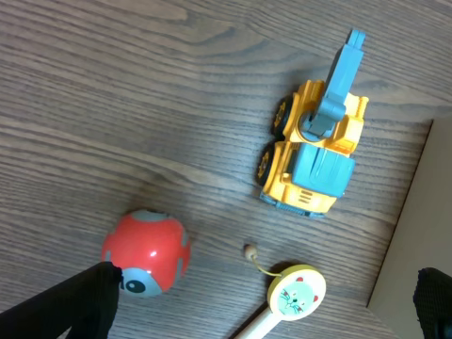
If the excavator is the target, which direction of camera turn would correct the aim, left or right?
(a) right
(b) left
(a) right
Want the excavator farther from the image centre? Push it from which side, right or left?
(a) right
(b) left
(b) left
